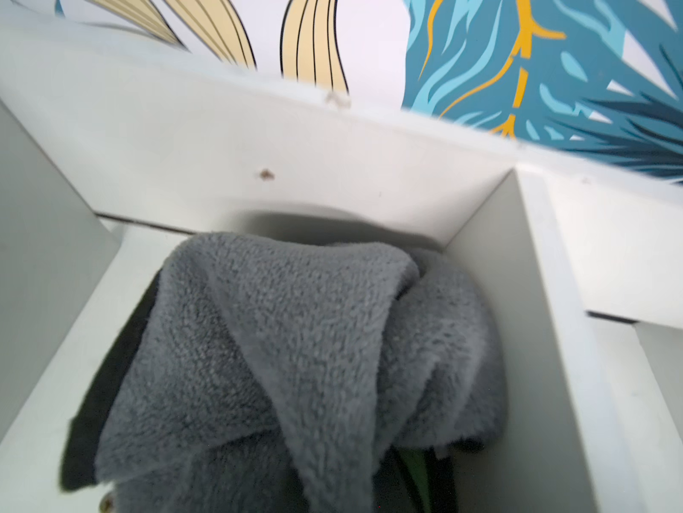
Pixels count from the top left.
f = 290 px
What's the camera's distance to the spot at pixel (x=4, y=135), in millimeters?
104 millimeters

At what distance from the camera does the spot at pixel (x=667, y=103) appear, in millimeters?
306 millimeters

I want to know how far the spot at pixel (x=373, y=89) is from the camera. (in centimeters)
32.6 centimeters

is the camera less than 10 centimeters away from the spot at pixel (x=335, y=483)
Yes

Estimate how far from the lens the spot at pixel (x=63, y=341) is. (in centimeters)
14.1 centimeters

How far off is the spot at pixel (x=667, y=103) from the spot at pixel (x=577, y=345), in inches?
16.4 inches

